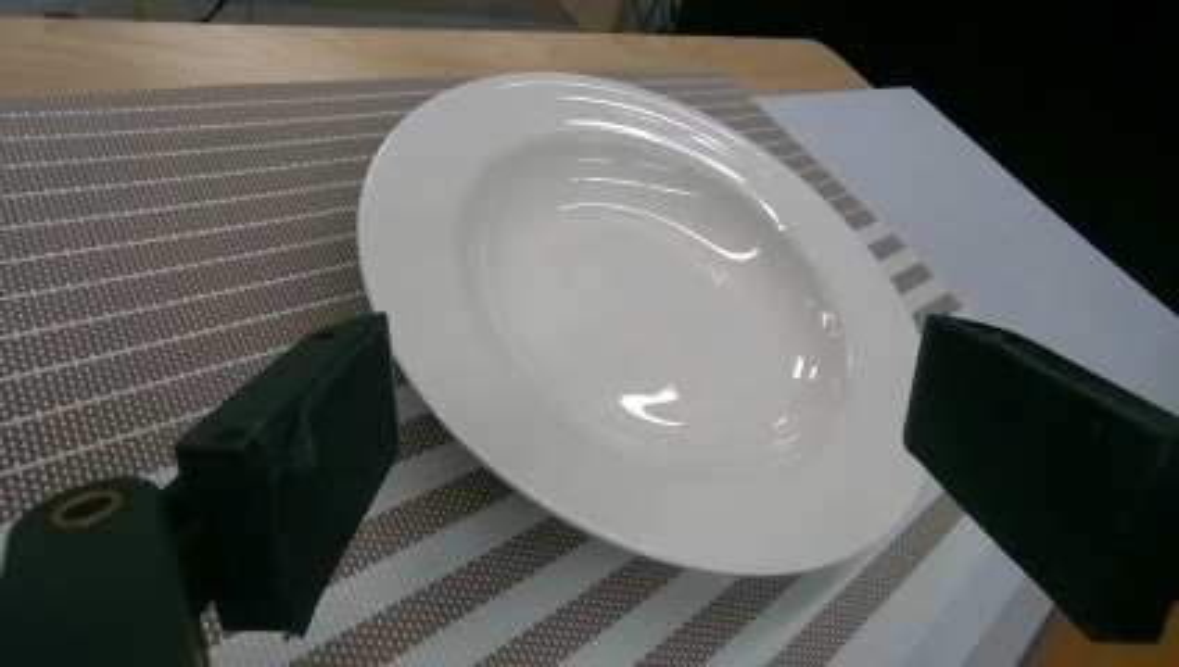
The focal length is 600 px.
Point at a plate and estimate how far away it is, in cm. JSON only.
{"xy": [652, 340], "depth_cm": 22.7}
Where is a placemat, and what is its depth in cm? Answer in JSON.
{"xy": [182, 190], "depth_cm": 20.0}
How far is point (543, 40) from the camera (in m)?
0.386
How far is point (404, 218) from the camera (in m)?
0.182
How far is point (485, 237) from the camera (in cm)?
21.1
